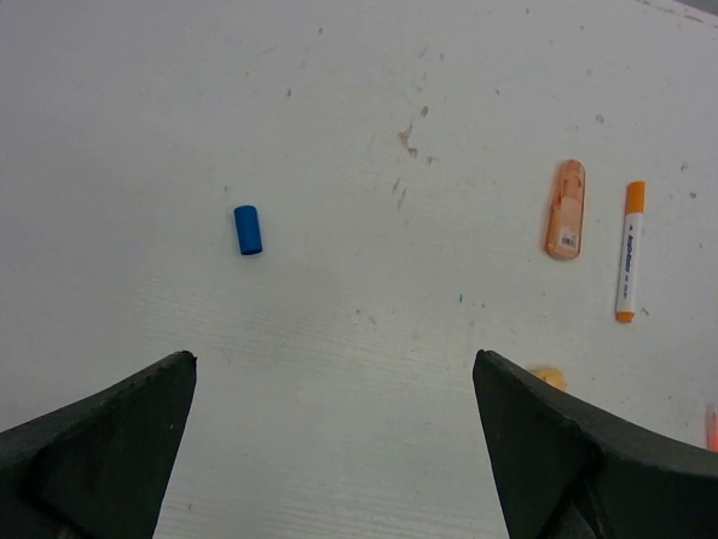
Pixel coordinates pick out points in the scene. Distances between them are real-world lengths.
point <484, 193> → point <84, 189> length: 28.4 centimetres
point <84, 189> distance from lens: 31.0 centimetres
depth to point <50, 378>: 28.1 centimetres
point <418, 237> camera distance: 35.0 centimetres
range to point <56, 174>: 30.9 centimetres
point <566, 470> z-depth: 8.5 centimetres
point <484, 193> distance to camera: 36.9 centimetres
